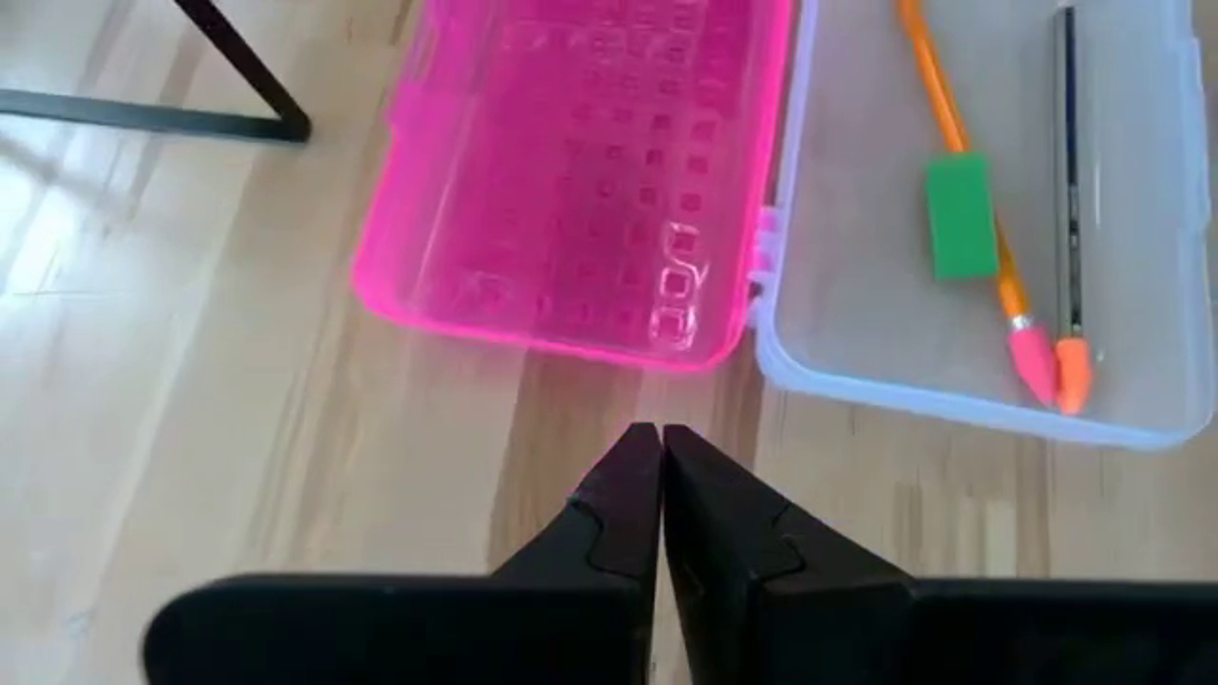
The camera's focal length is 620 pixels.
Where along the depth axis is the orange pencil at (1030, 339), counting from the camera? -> Roughly 21.3 cm from the viewpoint.
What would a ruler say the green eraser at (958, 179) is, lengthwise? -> around 4.7 cm
